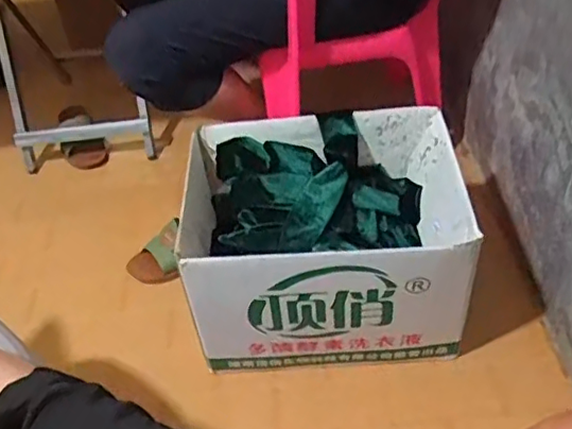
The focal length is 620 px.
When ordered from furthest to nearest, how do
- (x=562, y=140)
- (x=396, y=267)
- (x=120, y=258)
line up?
(x=120, y=258), (x=562, y=140), (x=396, y=267)

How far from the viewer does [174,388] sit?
93.1 cm

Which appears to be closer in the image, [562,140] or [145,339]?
[562,140]

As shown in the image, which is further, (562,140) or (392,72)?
(392,72)

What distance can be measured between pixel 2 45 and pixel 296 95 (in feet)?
1.992

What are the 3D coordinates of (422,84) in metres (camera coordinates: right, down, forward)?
(0.231, -0.220, 1.046)

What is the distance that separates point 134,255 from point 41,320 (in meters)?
0.185

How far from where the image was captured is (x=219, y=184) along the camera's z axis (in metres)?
0.944

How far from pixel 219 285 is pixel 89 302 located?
1.219ft

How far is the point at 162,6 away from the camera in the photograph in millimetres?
853

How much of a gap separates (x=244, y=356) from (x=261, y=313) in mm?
106

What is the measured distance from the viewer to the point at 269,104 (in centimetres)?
101.7

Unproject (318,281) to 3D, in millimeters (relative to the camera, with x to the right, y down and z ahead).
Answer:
(41, 85, 779)

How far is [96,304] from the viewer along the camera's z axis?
1.044 m

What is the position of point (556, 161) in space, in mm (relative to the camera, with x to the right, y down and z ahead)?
(383, -74, 876)

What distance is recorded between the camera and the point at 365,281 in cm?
77.7

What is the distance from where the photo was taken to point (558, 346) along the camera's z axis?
888mm

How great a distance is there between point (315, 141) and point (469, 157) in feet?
1.394

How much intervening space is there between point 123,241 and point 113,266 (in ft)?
0.178

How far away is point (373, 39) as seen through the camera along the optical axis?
0.978 m

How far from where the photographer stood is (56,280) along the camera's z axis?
42.79 inches

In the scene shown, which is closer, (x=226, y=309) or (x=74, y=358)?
(x=226, y=309)

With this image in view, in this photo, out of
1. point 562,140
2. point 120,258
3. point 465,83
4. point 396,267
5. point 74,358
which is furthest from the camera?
point 465,83
